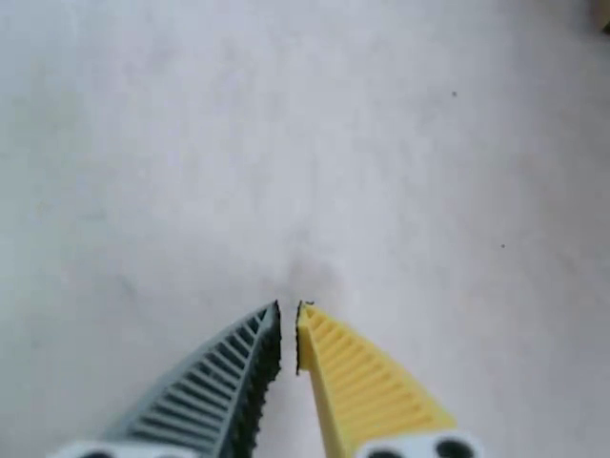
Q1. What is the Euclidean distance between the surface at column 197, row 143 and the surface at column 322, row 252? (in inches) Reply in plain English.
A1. That's roughly 2.8 inches.

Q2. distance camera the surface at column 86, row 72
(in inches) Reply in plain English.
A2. Approximately 7.4 inches.

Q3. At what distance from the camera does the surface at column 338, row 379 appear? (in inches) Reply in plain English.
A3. Somewhere near 3.9 inches.

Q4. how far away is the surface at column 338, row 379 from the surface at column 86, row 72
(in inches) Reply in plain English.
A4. The distance is about 6.7 inches.

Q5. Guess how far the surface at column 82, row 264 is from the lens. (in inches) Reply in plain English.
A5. Around 7.0 inches.

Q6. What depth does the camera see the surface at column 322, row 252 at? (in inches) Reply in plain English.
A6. I'd say 6.8 inches.

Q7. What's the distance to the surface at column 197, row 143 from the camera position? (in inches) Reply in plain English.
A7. Close to 7.2 inches.

